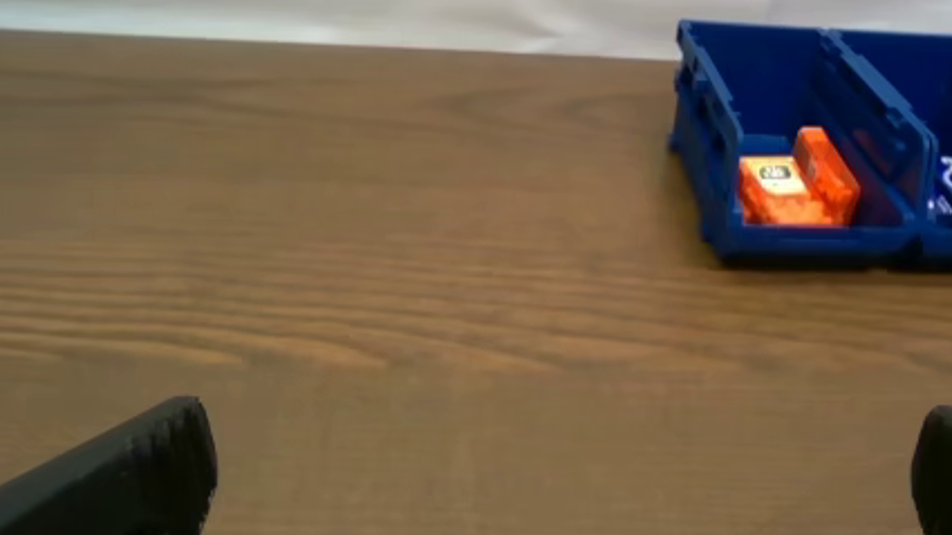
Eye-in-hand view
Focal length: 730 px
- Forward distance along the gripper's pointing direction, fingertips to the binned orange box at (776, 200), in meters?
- 0.279 meters
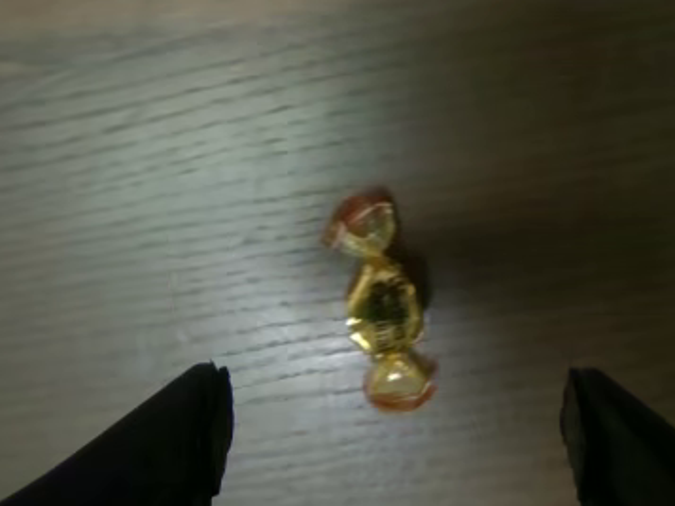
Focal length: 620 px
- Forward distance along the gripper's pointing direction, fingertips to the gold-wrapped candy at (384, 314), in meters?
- 0.051 meters
